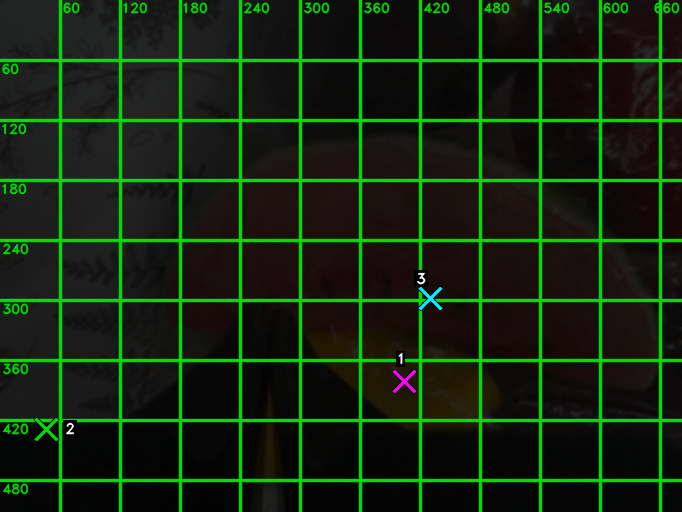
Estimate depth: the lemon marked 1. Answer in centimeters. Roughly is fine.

19

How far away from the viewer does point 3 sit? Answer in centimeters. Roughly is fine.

18

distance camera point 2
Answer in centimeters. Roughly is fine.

3

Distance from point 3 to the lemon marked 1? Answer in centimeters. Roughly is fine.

3

